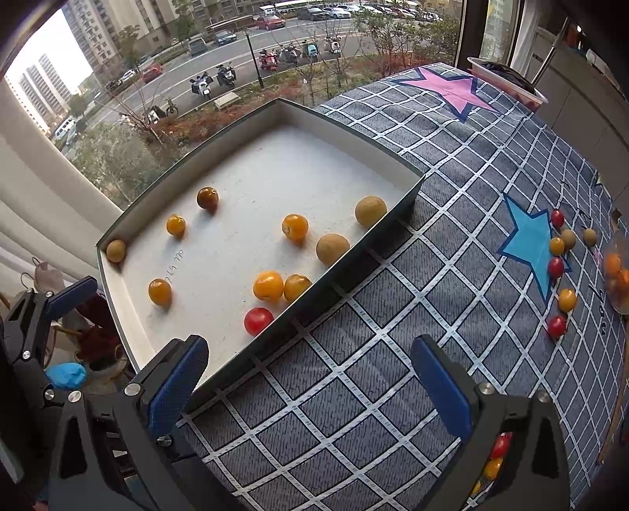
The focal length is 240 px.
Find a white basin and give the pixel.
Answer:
(507, 79)

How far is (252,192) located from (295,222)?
0.240 feet

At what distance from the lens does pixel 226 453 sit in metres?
0.14

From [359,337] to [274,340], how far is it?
0.07 metres

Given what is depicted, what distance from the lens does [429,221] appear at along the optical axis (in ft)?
0.66

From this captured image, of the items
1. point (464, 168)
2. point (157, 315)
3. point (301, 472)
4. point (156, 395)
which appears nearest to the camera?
point (156, 395)

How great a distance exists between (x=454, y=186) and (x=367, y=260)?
13.6 centimetres

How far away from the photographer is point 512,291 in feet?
0.54

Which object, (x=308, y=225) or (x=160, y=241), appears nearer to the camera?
(x=308, y=225)

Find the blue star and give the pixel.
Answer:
[529, 240]

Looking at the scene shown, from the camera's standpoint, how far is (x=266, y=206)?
22.2 centimetres

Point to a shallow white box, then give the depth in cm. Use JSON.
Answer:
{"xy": [220, 354], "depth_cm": 17.5}

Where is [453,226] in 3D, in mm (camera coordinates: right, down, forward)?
(137, -40, 196)

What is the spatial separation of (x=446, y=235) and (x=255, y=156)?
8.64 inches

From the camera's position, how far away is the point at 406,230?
20.2 centimetres

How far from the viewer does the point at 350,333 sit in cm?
17.6

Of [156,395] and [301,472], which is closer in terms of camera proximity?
[156,395]

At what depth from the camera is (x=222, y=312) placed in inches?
7.38

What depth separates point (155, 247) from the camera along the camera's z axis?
222mm

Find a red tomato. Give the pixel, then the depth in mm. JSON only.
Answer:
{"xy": [258, 320], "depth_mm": 165}

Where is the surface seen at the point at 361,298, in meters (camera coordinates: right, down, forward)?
(0.041, 0.023, 0.183)
